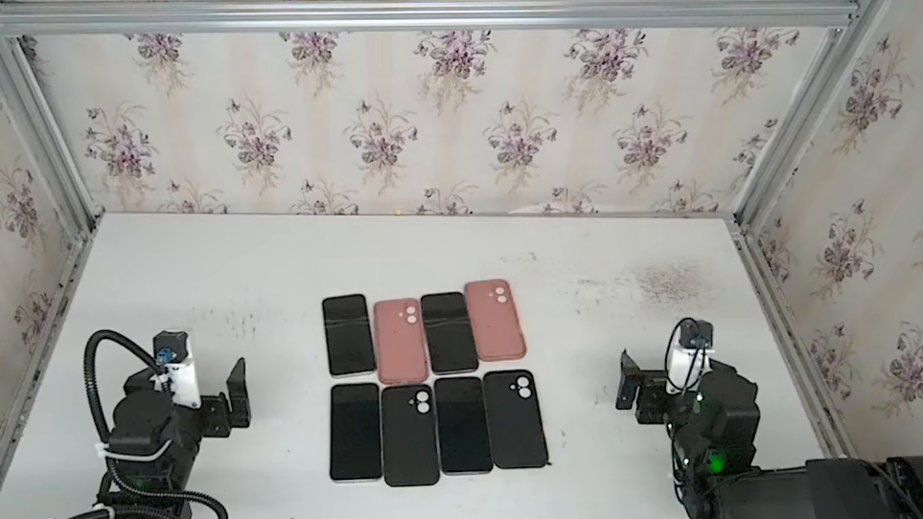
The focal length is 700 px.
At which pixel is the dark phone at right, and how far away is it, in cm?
(345, 318), 108.7 cm
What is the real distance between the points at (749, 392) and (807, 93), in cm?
60.4
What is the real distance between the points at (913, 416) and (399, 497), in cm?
68.5
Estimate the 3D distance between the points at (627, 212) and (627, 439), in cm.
47.3
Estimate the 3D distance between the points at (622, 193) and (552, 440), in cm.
53.0
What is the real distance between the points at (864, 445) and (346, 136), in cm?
91.9
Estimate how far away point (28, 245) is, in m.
1.109
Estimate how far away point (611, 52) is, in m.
1.078
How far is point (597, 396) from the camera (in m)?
1.008
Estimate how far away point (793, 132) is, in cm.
113.7
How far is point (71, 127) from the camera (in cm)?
117.1
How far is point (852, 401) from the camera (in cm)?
103.8
